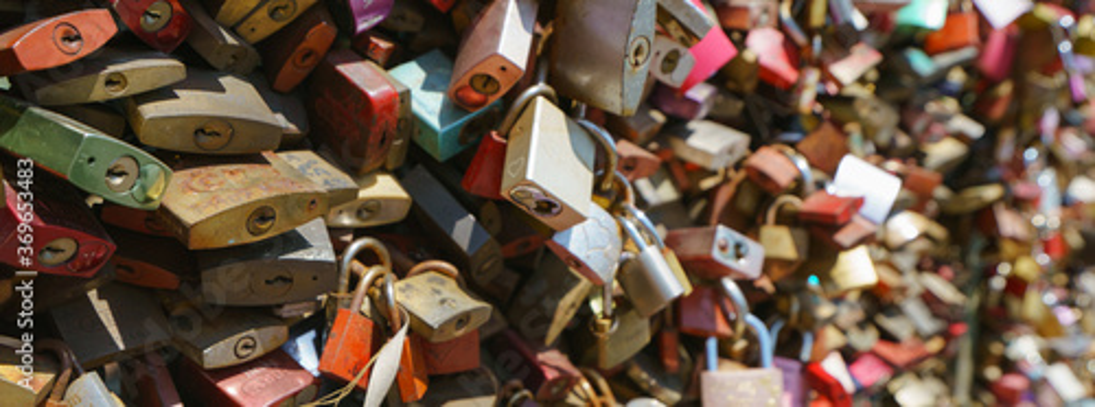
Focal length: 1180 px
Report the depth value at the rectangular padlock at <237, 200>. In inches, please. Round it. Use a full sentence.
The rectangular padlock at <237, 200> sits 13 inches from the camera.

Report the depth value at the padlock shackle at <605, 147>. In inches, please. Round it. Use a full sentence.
The padlock shackle at <605, 147> sits 15 inches from the camera.

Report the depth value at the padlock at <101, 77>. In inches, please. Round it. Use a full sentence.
The padlock at <101, 77> sits 12 inches from the camera.

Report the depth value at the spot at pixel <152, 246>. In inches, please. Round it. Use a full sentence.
The spot at pixel <152, 246> sits 14 inches from the camera.

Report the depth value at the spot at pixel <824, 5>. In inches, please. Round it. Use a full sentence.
The spot at pixel <824, 5> sits 20 inches from the camera.

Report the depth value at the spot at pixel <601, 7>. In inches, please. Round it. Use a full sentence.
The spot at pixel <601, 7> sits 15 inches from the camera.

